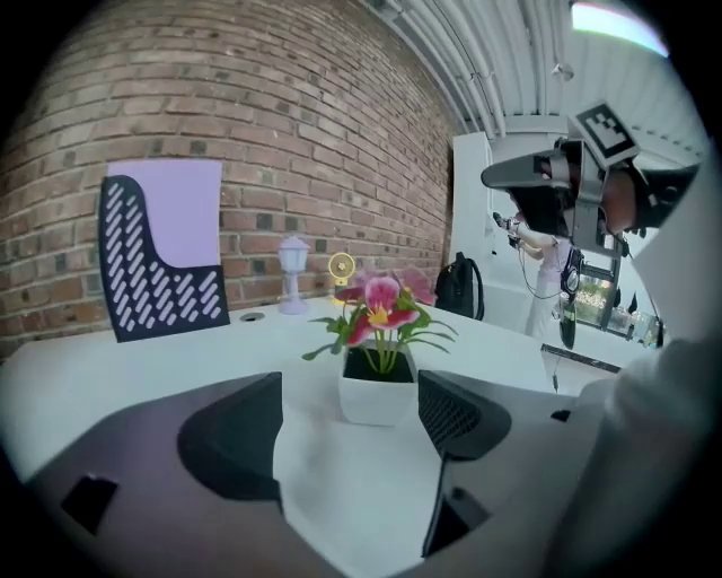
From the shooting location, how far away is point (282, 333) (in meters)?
0.312

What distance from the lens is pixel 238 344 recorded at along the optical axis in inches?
9.94

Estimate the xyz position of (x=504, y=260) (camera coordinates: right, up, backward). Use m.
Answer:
(1.686, 0.338, -1.624)

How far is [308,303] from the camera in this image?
502 mm

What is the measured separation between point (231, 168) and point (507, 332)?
2.636 ft

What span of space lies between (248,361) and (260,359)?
0.017m

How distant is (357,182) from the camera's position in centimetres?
57.8

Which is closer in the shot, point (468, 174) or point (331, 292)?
point (331, 292)

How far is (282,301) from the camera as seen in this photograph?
1.401 ft

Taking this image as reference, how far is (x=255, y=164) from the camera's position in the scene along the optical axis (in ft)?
1.116

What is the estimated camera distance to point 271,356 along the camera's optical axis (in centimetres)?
23.9

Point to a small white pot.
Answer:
(377, 390)

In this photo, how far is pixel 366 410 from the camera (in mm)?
137

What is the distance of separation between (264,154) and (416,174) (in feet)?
2.681

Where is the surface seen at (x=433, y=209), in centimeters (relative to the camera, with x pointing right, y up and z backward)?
(50.7, 55.0, -105.8)

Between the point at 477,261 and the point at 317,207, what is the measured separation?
1170 millimetres

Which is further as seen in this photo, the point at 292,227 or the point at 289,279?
the point at 292,227
